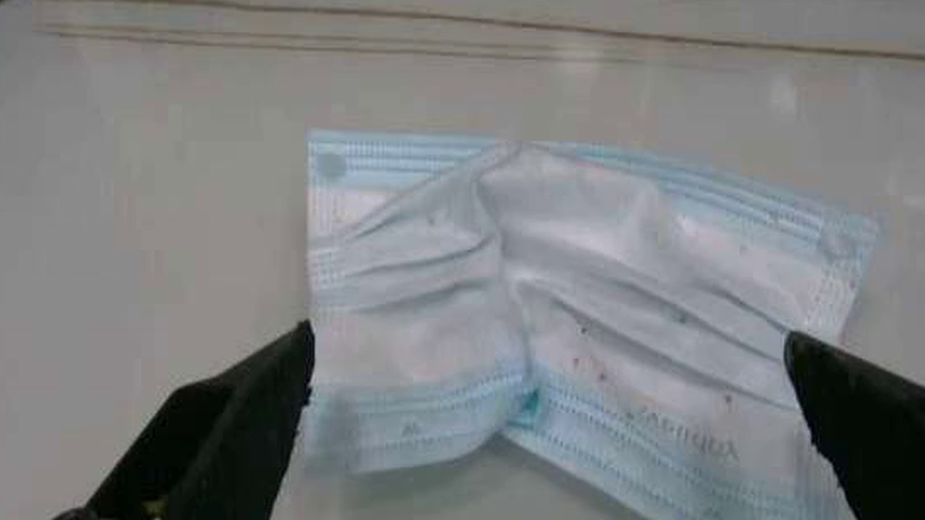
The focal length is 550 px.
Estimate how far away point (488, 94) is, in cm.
22.8
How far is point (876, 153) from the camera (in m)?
0.199
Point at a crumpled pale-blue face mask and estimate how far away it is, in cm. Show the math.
Location: (582, 347)
Edges: (548, 461), (629, 154)
Size in pixels = √((629 - 548)² + (461 - 154)²) = 318 px
Real size ≈ 8.1 cm
Distance from the camera = focal length · real size / size in pixels = 550 · 8.1 / 318 = 14.0 cm
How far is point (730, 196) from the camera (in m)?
0.165
